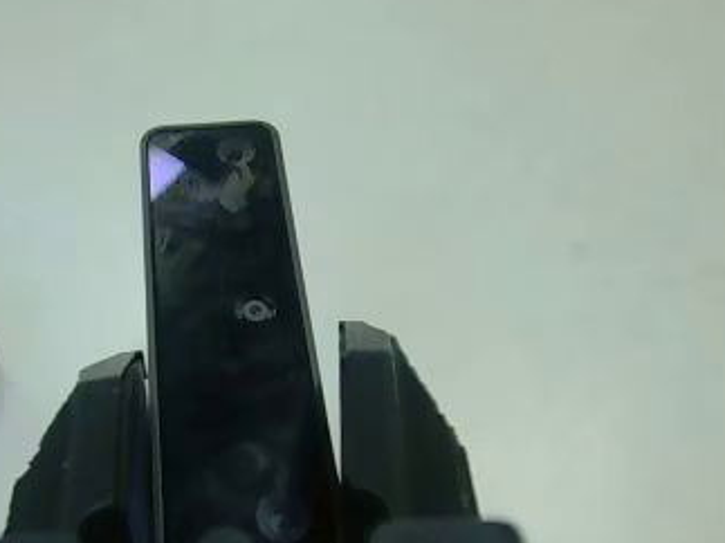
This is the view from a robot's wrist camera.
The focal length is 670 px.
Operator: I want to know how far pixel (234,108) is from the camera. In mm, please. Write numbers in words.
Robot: two hundred forty-eight millimetres
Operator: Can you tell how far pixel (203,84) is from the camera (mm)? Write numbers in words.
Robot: two hundred fifty-six millimetres
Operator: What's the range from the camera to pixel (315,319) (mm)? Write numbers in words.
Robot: one hundred ninety-two millimetres
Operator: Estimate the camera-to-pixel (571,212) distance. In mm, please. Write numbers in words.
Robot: two hundred twenty-five millimetres
